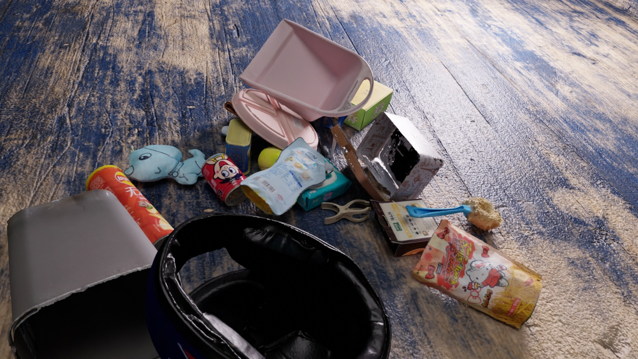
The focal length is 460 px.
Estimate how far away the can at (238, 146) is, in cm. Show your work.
Edge pixels: (235, 118), (245, 175)
Physical size across the line of sight ≈ 12.7 cm
Apparent size = √((245 - 235)² + (175 - 118)²) = 58 px
Depth = focal length × physical size / apparent size = 460 × 12.7 / 58 = 100.7 cm
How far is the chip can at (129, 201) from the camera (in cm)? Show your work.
Edge pixels: (93, 171), (168, 234)
Physical size across the line of sight ≈ 17.6 cm
Apparent size = √((168 - 93)² + (234 - 171)²) = 98 px
Depth = focal length × physical size / apparent size = 460 × 17.6 / 98 = 82.6 cm
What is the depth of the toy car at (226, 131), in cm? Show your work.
Edge pixels: (221, 129), (251, 135)
Physical size across the line of sight ≈ 7.2 cm
Apparent size = √((251 - 221)² + (135 - 129)²) = 31 px
Depth = focal length × physical size / apparent size = 460 × 7.2 / 31 = 106.8 cm
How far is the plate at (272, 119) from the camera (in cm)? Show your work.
Edge pixels: (233, 95), (315, 149)
Physical size across the line of sight ≈ 22.8 cm
Apparent size = √((315 - 233)² + (149 - 95)²) = 98 px
Depth = focal length × physical size / apparent size = 460 × 22.8 / 98 = 107.0 cm
